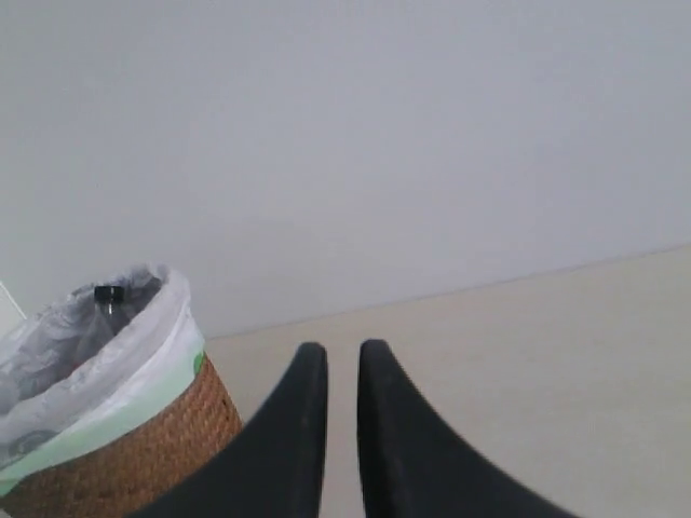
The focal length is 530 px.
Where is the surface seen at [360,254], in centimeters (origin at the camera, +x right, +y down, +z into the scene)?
(2.4, 2.5, 78.2)

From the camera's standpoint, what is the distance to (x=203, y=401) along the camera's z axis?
50.9 centimetres

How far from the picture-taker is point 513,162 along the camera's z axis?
66.2cm

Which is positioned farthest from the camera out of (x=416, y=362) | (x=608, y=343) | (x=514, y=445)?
(x=416, y=362)

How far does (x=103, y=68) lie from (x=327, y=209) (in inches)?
14.50

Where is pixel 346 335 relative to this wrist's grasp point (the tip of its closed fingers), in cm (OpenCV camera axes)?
(0.4, 11.4, 67.0)

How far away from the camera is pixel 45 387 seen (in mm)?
600

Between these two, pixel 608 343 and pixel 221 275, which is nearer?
pixel 608 343

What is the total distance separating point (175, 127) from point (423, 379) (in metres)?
0.485

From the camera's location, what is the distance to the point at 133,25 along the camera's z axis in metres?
0.706

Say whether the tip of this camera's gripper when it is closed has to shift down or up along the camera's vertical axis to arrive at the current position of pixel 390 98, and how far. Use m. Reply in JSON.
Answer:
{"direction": "up", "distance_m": 0.205}

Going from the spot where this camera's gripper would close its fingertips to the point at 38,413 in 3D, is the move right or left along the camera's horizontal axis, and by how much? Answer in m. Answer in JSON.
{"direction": "left", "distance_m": 0.221}

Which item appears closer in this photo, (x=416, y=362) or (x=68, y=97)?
(x=416, y=362)

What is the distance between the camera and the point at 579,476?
44.4 centimetres

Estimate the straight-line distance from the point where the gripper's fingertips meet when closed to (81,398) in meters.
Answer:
0.355

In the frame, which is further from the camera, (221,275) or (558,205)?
(221,275)

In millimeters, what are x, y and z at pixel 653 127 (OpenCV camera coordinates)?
(348, -123, 604)

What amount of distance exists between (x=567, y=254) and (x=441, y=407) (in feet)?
0.901

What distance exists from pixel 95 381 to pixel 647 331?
52.7cm

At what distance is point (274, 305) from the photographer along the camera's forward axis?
87.1 cm

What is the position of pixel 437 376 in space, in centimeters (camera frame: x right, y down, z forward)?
(11.0, 16.3, 62.6)

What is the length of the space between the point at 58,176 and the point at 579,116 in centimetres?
76.7

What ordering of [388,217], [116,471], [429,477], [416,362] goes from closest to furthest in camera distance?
[429,477] → [116,471] → [416,362] → [388,217]

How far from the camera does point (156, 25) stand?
69.8cm

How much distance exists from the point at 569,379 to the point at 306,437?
0.532 metres

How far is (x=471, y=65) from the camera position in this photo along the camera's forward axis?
622mm

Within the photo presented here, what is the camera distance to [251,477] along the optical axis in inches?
2.66
